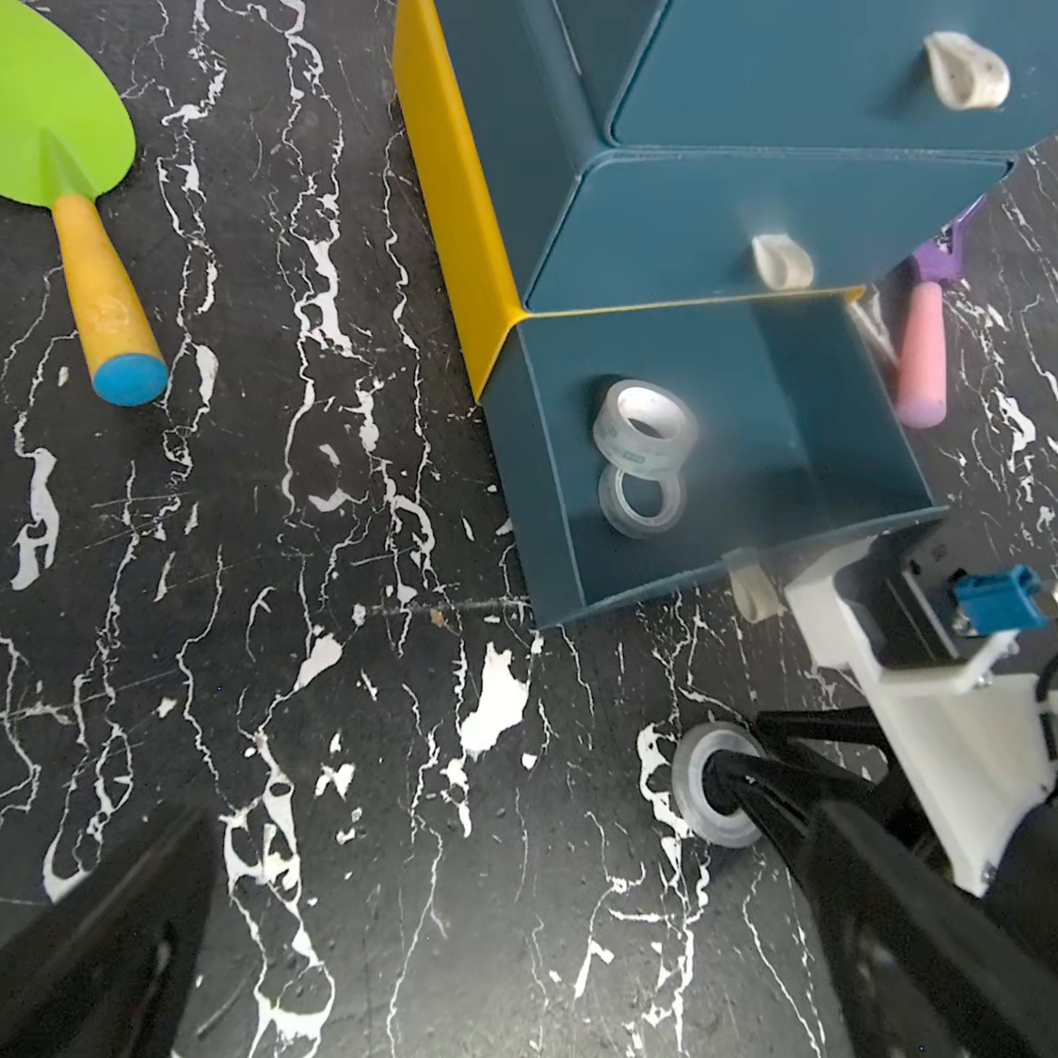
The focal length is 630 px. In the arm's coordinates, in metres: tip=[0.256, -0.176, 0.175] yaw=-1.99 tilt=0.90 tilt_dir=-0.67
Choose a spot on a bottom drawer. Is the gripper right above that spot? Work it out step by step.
Bottom drawer: pixel (801, 470)
Spot straight below the gripper: (385, 794)
Error right in the picture ≈ 0.214 m
Error up in the picture ≈ 0.149 m
Picture right, in the arm's axes = (cos(yaw), sin(yaw)) = (cos(-1.99), sin(-1.99)) = (-0.407, -0.913)
Picture up, in the arm's axes = (-sin(yaw), cos(yaw)) = (0.913, -0.407)
Move = error right × picture right + error up × picture up = 0.214 × (-0.407, -0.913) + 0.149 × (0.913, -0.407) = (0.049, -0.256) m
Target = tip + move = (0.256, -0.176) + (0.049, -0.256) = (0.305, -0.432) m
Length of the move = √(0.049² + (-0.256)²) = 0.261 m
Lined up (within 0.02 m)? 0.261 ≥ 0.02, so no
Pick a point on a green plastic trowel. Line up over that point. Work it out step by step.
Green plastic trowel: pixel (36, 113)
Spot straight below the gripper: (385, 794)
Error right in the picture ≈ -0.179 m
Error up in the picture ≈ 0.268 m
Picture right, in the arm's axes = (cos(yaw), sin(yaw)) = (cos(-1.99), sin(-1.99)) = (-0.407, -0.913)
Picture up, in the arm's axes = (-sin(yaw), cos(yaw)) = (0.913, -0.407)
Move = error right × picture right + error up × picture up = -0.179 × (-0.407, -0.913) + 0.268 × (0.913, -0.407) = (0.318, 0.054) m
Target = tip + move = (0.256, -0.176) + (0.318, 0.054) = (0.574, -0.122) m
Length of the move = √(0.318² + 0.054²) = 0.323 m
Already lined up (within 0.02 m)? 0.323 ≥ 0.02, so no
